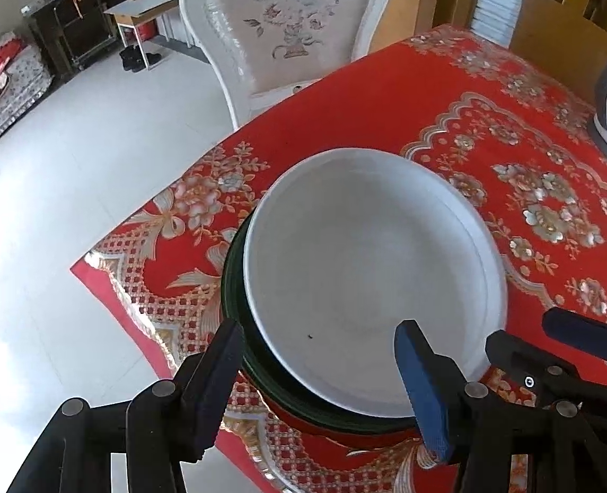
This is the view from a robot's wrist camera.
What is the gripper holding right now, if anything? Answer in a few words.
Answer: Nothing, it looks empty
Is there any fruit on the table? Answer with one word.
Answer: No
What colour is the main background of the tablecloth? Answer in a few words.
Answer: Bright red
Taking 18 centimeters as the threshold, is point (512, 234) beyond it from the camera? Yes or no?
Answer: yes
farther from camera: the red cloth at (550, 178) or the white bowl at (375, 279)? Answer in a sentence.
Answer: Checking the red cloth at (550, 178) against the white bowl at (375, 279), the farther from the camera turns out to be the red cloth.
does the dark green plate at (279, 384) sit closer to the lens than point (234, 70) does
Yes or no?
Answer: yes
